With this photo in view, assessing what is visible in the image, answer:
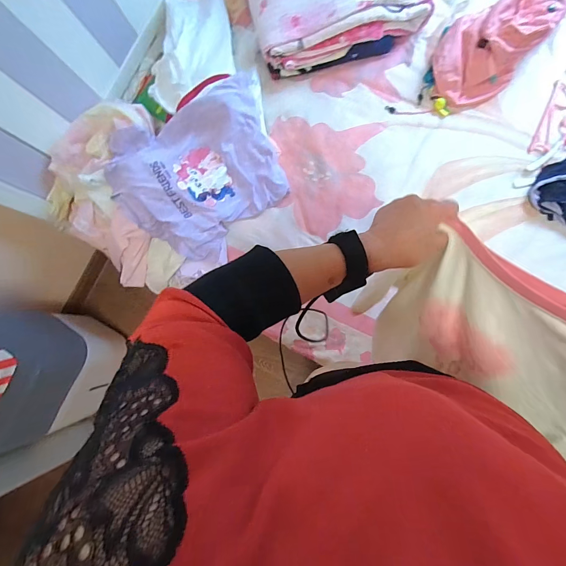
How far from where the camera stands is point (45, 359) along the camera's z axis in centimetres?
101.9

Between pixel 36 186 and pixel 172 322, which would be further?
pixel 36 186

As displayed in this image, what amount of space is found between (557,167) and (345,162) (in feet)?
1.919

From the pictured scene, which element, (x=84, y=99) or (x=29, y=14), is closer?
(x=29, y=14)

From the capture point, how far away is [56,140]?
3.222 feet

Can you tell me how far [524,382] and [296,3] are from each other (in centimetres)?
109.6

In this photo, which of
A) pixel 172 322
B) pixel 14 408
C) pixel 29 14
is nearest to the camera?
pixel 172 322

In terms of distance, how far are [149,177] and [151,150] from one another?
8.9 cm

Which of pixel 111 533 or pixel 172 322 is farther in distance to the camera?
pixel 172 322

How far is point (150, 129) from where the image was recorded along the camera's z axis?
3.194 feet

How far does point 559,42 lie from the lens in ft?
2.903

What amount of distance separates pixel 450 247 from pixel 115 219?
95.4 cm

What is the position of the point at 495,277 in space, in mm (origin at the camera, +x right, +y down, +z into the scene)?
(255, -7, 369)

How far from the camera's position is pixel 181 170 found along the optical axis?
920 mm

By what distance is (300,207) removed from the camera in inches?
37.53

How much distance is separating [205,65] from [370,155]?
1.873 ft

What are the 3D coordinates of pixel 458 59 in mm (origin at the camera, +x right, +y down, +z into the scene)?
(494, -627, 867)

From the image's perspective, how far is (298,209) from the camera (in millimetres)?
955

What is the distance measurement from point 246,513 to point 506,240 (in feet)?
3.214

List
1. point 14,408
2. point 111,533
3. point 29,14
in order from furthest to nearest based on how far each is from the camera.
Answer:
point 14,408
point 29,14
point 111,533

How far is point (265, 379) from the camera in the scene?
126.1 cm

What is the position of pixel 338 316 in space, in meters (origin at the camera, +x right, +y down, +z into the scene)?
(0.160, 0.094, 0.892)

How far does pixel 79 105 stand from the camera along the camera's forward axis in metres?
0.994
